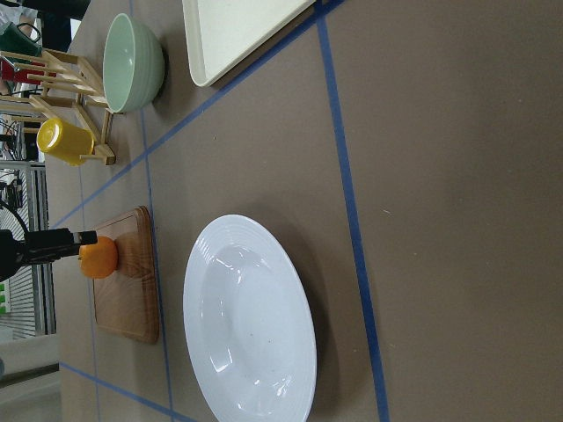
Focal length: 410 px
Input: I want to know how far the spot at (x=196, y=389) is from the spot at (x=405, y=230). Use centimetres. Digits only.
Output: 39.0
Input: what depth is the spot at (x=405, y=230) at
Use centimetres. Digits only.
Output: 28.8
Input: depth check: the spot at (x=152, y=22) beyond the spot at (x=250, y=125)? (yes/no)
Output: yes
